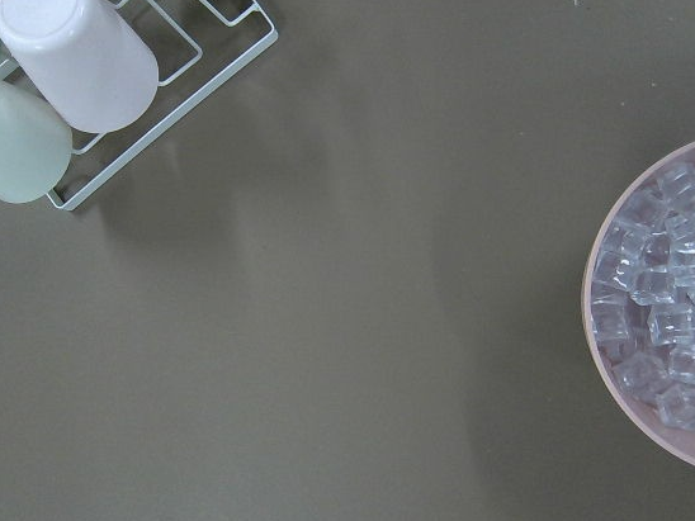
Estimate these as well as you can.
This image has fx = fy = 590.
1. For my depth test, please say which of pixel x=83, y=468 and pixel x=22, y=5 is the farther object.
Pixel x=83, y=468
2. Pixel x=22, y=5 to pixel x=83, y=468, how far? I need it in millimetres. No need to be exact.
About 349mm
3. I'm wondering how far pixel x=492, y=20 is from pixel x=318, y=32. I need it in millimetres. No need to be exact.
About 133mm
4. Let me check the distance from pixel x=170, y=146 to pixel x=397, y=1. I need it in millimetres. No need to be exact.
About 213mm
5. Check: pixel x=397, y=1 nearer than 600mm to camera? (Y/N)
Y
